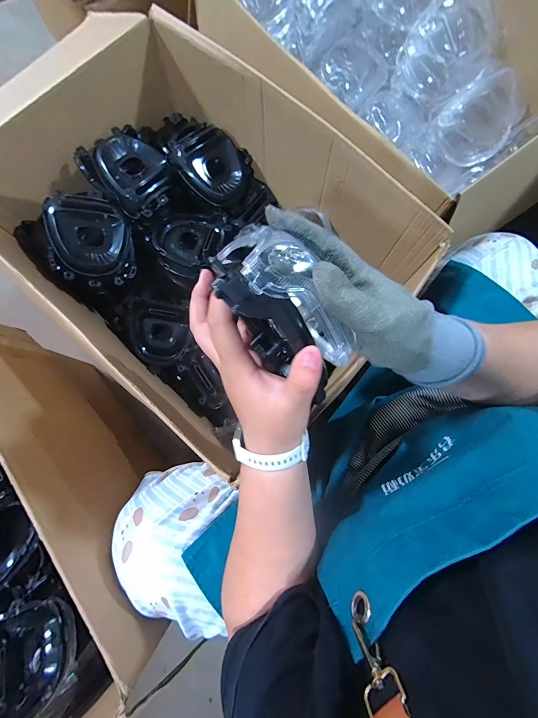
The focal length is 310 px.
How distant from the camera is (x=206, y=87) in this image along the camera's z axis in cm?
55.5

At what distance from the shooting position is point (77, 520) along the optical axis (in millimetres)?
396

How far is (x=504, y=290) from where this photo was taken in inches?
17.60

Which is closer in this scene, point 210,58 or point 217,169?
point 210,58

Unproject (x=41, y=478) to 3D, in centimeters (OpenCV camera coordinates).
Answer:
(-29.4, 15.4, 39.6)

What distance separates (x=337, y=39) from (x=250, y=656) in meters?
1.035

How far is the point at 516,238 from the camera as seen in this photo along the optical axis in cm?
46.6

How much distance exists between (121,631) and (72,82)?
0.839 meters

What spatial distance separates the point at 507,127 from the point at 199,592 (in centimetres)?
93.2

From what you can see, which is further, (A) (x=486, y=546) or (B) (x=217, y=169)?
(B) (x=217, y=169)

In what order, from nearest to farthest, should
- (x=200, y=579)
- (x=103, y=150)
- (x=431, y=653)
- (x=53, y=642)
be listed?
(x=431, y=653)
(x=200, y=579)
(x=53, y=642)
(x=103, y=150)

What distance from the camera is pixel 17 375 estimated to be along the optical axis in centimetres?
48.7

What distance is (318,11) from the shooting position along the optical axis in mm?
600

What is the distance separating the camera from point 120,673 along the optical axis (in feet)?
1.073

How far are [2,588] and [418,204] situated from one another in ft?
2.998

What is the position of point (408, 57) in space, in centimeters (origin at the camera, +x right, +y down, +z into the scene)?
(29.6, -64.0, 64.9)

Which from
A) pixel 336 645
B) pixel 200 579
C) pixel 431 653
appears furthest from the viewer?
pixel 200 579

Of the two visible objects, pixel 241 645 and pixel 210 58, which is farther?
pixel 210 58

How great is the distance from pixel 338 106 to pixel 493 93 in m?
0.425

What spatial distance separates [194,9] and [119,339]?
25.90 inches

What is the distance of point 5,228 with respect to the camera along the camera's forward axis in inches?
22.44

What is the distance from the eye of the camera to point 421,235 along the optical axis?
446mm

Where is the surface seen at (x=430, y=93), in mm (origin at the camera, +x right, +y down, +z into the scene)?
(352, -579, 665)
